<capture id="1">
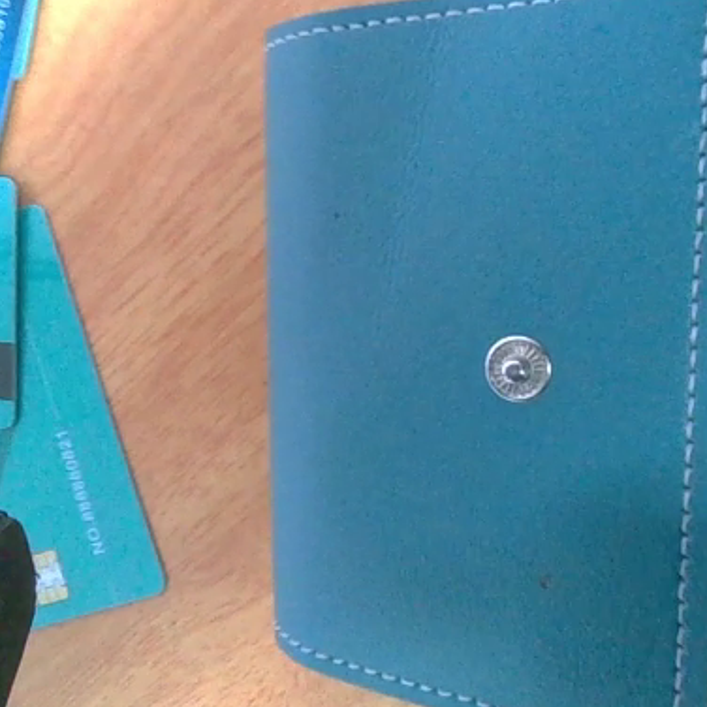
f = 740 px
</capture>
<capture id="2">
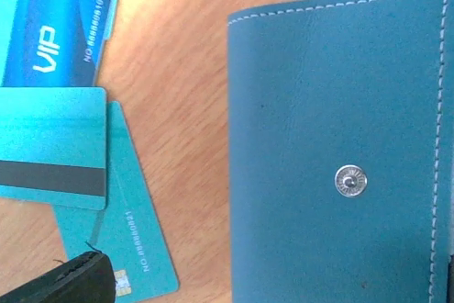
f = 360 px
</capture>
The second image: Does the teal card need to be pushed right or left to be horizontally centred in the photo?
right

